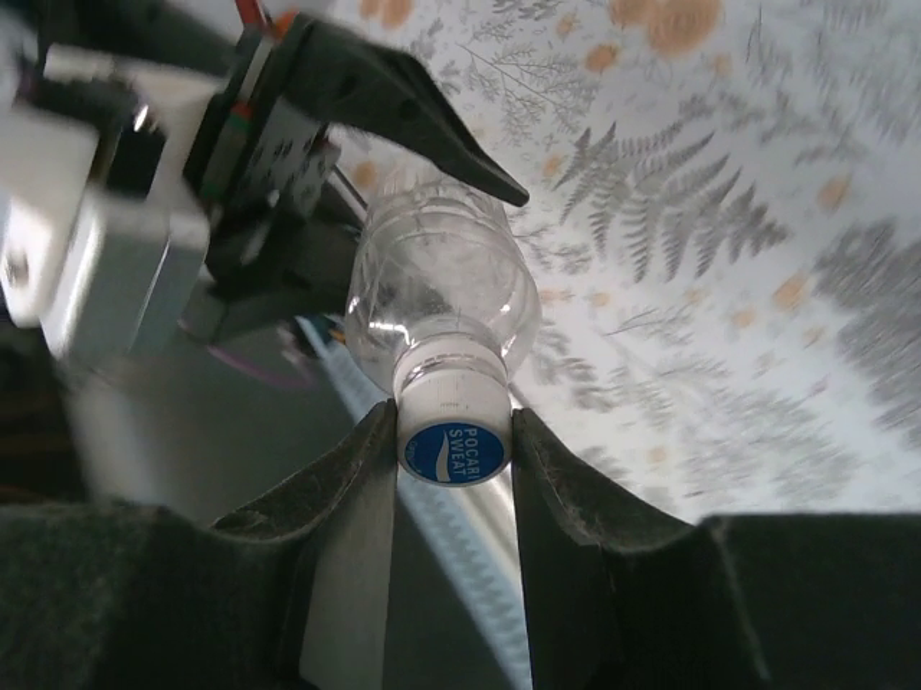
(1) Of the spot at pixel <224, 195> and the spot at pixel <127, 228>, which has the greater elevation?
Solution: The spot at pixel <127, 228> is higher.
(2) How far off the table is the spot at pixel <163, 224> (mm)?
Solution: Its height is 300mm.
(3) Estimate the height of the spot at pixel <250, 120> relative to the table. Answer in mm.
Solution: It's 270mm up.
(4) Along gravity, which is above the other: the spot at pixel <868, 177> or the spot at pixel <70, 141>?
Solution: It's the spot at pixel <70, 141>.
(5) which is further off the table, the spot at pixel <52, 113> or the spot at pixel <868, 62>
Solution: The spot at pixel <52, 113> is higher.
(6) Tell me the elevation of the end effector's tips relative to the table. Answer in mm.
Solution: The drop is 235mm.
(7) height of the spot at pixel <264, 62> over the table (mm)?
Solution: It's 272mm up.
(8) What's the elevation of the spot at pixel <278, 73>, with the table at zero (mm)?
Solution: Its height is 271mm.
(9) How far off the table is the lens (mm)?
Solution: The camera is at 356mm.
